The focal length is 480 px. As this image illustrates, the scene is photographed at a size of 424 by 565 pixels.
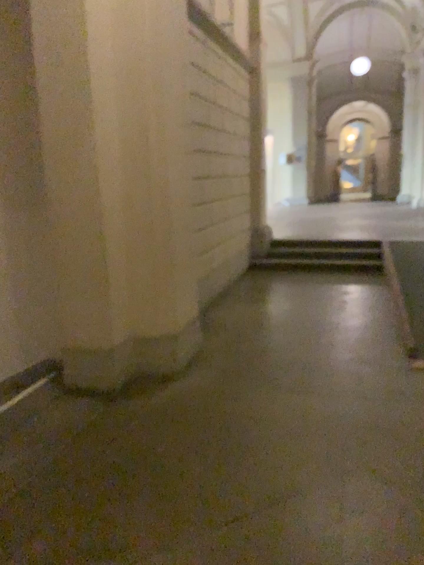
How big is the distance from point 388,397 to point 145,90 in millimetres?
2625

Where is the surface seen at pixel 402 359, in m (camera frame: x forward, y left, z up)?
(3.82, -1.52, -0.67)

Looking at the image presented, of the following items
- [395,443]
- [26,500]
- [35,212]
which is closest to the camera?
[26,500]

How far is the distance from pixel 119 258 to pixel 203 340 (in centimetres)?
128

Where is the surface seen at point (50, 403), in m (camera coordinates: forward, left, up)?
(3.23, 1.08, -0.86)

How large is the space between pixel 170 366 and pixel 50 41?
2.31 metres

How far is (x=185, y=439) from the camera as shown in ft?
8.98

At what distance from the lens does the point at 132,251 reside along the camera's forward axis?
134 inches

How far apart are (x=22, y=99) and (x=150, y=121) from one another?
3.33 ft

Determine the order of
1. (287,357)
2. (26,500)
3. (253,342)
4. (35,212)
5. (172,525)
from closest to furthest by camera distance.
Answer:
1. (172,525)
2. (26,500)
3. (35,212)
4. (287,357)
5. (253,342)

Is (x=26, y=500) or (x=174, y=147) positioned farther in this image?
(x=174, y=147)

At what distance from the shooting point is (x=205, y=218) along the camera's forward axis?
4195 mm

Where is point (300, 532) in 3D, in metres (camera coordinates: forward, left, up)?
(2.02, -0.38, -1.08)

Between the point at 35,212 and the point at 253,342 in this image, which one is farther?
the point at 253,342

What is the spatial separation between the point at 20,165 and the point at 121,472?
2354 mm

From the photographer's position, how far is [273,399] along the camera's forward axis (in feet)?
10.5

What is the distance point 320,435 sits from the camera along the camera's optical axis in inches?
108

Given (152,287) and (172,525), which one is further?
(152,287)

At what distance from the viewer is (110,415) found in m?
3.04

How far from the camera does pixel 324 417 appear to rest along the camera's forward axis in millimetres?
2951

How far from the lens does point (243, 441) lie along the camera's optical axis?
2703 mm

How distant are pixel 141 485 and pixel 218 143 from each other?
3.44 meters

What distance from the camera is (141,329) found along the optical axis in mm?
3479
